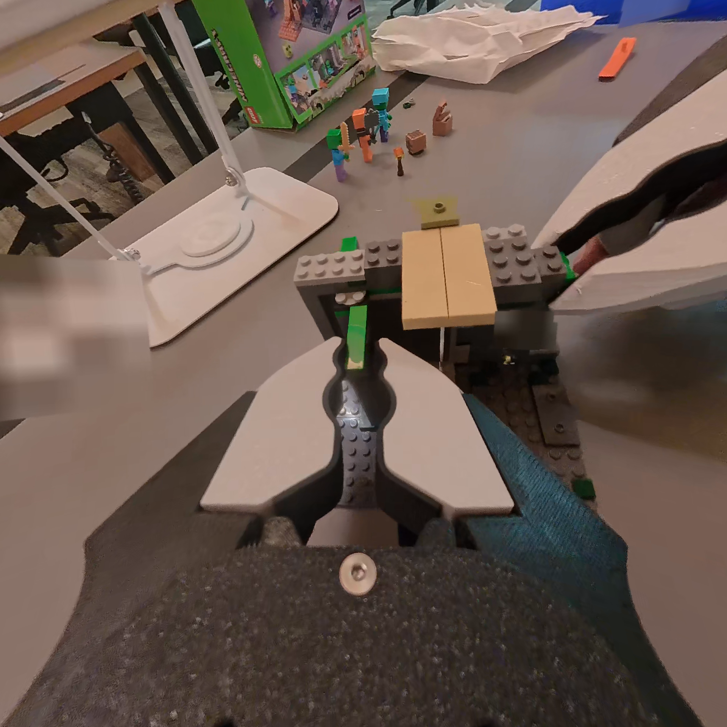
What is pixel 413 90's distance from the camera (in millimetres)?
405

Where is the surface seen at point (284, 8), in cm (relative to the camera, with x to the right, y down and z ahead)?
(-8.8, -39.3, 33.8)

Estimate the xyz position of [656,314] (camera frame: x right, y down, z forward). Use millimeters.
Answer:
(177, -30, 184)

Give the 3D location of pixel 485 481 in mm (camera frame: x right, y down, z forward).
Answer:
(27, 27, 68)

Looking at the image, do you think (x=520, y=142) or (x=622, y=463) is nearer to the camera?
(x=622, y=463)

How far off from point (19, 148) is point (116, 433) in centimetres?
159.9

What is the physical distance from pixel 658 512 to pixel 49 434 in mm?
373

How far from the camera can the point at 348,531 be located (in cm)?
15.6

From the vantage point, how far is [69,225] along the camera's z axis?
6.252ft

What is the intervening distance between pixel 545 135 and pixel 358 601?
1.316 ft

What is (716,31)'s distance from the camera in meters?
0.334

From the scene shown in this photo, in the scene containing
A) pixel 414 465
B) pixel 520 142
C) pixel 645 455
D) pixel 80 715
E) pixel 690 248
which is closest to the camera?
pixel 80 715

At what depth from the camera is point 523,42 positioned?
1.151ft

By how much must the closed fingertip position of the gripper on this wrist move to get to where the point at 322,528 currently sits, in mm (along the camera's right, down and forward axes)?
(-20, 95, 15)

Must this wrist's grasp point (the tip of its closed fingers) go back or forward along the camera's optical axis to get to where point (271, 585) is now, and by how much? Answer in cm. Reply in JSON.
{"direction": "back", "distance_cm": 9.6}

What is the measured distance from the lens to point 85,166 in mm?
2400

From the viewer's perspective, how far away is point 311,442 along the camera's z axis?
0.077 meters

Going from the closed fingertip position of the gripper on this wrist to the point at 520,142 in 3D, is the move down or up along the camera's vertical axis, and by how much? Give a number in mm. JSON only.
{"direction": "up", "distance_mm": 208}

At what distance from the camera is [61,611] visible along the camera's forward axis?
16.1 cm

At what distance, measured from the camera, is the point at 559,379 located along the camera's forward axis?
0.169 meters

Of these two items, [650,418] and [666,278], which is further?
[650,418]

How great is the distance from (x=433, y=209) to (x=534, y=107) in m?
0.326

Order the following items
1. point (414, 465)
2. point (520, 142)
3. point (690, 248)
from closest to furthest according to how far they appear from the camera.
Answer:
point (414, 465) → point (690, 248) → point (520, 142)

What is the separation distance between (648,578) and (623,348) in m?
0.114

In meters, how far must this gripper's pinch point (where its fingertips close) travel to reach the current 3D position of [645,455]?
0.149

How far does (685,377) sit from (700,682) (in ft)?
0.427
